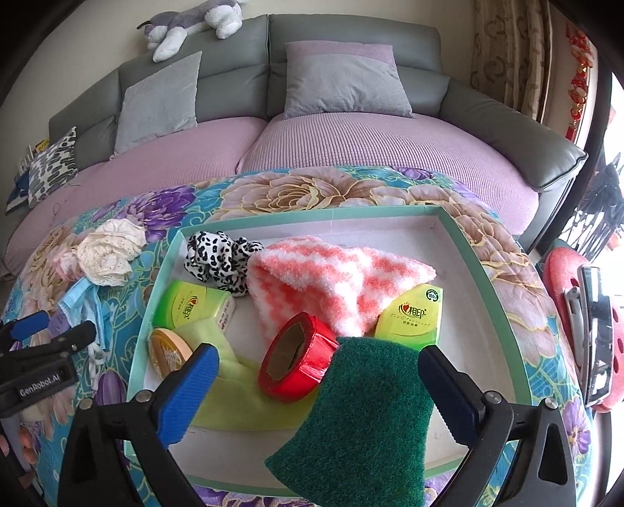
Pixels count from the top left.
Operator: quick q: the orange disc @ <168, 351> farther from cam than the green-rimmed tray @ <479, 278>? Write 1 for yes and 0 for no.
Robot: 0
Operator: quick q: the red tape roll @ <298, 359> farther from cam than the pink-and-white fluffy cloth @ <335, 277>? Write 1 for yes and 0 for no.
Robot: 0
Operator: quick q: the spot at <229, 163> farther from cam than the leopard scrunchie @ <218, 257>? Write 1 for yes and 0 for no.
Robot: 1
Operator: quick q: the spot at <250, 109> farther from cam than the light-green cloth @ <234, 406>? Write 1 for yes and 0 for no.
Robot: 1
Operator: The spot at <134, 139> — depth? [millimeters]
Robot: 583 mm
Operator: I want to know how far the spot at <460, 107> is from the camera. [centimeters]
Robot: 64 cm
